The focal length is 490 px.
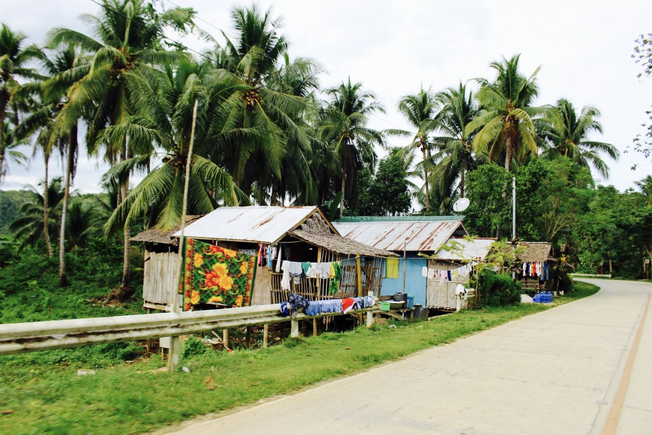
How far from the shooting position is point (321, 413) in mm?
5484

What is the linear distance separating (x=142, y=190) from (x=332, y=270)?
9072 mm

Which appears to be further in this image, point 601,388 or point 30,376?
point 30,376

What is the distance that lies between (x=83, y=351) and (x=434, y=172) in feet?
90.0

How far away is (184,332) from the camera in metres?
7.73

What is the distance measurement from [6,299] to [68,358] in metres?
10.2

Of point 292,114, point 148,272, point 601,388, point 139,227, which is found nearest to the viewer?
point 601,388

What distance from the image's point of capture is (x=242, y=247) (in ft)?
55.7

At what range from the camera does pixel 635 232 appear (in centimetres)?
4612

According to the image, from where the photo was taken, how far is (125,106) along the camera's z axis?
74.3ft

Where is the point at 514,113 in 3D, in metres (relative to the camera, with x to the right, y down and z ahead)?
(11.09, -6.12, 28.84)

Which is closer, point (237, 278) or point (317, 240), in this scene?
point (237, 278)

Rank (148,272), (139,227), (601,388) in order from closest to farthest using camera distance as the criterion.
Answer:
(601,388) → (148,272) → (139,227)

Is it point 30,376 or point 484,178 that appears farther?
point 484,178

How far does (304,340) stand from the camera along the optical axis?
34.1ft

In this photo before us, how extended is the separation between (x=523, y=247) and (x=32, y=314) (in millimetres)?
20426

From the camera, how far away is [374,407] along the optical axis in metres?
5.74

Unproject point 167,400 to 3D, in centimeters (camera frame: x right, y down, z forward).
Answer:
(-180, 207, 555)

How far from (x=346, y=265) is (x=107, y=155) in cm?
1431

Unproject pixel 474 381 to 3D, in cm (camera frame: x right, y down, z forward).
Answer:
(220, 243, 727)

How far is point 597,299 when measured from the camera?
25609 millimetres

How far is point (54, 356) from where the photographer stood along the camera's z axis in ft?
44.3

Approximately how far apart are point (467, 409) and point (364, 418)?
132 centimetres
